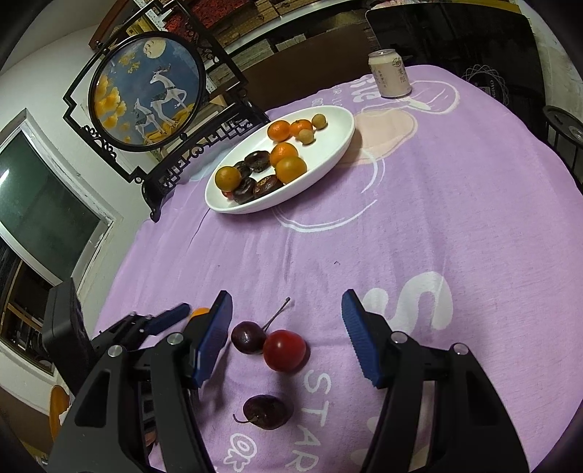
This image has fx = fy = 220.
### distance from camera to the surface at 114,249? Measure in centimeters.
106.7 cm

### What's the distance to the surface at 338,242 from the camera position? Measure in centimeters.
20.3 cm

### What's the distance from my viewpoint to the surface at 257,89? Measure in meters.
1.005 m

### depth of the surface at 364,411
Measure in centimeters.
10.8 cm

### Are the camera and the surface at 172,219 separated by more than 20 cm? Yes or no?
Yes

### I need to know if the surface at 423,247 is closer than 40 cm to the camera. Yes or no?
Yes

